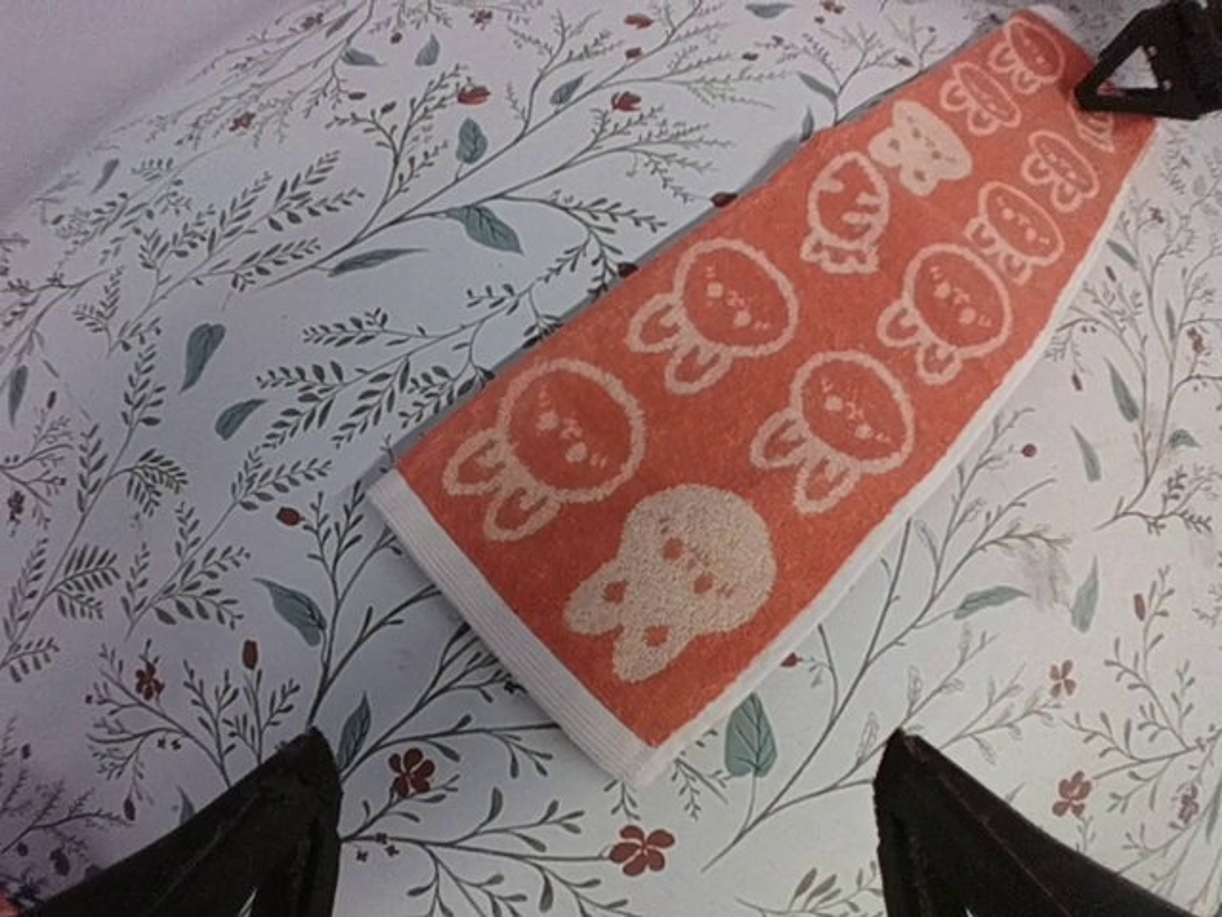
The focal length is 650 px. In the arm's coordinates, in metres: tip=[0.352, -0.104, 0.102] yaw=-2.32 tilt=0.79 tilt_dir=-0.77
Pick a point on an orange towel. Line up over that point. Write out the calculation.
Orange towel: at (669, 491)
Spot straight below the gripper: (600, 730)
Error right in the image ≈ 0.022 m
Error up in the image ≈ 0.074 m
Image right, in the arm's axes = (cos(yaw), sin(yaw)) = (cos(-2.32), sin(-2.32)) = (-0.681, -0.732)
Image up, in the arm's axes = (-sin(yaw), cos(yaw)) = (0.732, -0.681)
Move = error right × image right + error up × image up = 0.022 × (-0.681, -0.732) + 0.074 × (0.732, -0.681) = (0.039, -0.066) m
Goal = tip + move = (0.352, -0.104) + (0.039, -0.066) = (0.391, -0.170) m
Length of the move = √(0.039² + (-0.066)²) = 0.077 m
Lined up already (within 0.02 m)? 0.077 ≥ 0.02, so no
